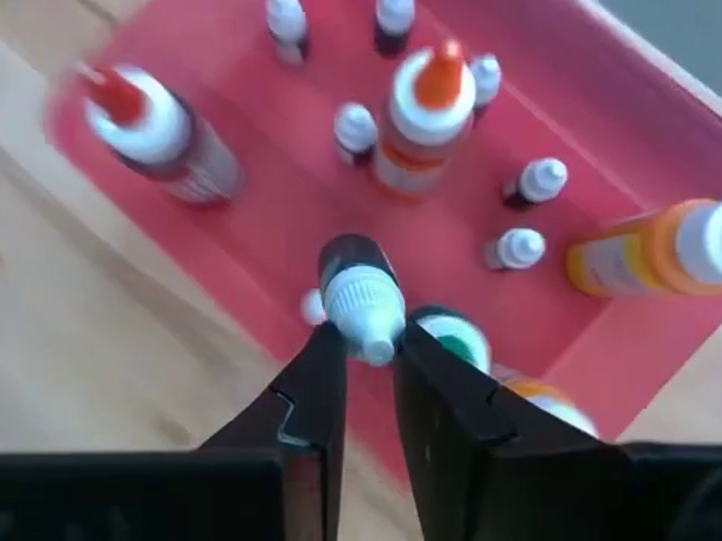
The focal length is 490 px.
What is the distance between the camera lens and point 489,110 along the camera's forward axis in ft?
0.859

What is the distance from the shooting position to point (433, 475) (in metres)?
0.082

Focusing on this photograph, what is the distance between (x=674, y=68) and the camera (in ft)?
0.865

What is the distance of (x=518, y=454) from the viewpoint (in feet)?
0.189

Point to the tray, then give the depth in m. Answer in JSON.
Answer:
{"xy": [229, 241], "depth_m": 0.255}

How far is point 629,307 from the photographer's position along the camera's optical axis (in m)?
0.257

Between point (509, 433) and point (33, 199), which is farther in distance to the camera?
point (33, 199)

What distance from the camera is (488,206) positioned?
0.849ft

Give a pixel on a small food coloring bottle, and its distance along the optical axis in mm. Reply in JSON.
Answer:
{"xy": [349, 268], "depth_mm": 117}

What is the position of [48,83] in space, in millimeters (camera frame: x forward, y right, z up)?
(259, -173, 104)

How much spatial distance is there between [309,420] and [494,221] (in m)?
0.212

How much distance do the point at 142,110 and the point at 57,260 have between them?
0.463 feet

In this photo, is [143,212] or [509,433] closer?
[509,433]

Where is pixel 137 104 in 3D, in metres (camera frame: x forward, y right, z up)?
(0.153, -0.072, 0.054)

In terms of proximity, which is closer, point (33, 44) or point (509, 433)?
point (509, 433)

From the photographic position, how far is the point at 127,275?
0.253 m

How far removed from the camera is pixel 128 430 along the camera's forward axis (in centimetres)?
24.7

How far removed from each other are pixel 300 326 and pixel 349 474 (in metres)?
0.079

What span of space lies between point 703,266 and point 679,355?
11.0 centimetres
